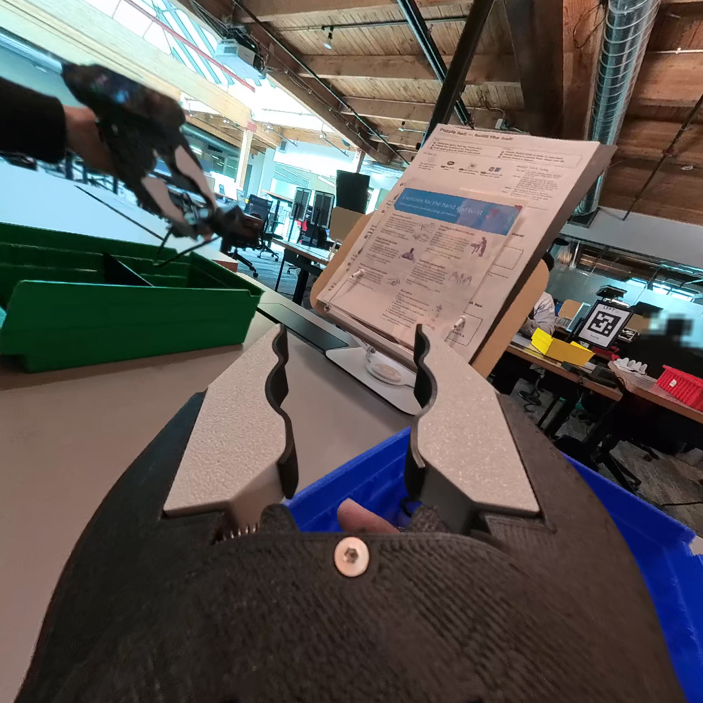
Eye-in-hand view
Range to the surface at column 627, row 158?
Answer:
444 cm
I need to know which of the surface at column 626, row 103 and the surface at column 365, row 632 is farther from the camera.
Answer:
the surface at column 626, row 103
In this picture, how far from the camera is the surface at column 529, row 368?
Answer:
160 cm
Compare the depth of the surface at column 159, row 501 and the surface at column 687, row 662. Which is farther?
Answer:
the surface at column 687, row 662
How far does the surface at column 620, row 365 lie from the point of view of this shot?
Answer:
171 cm
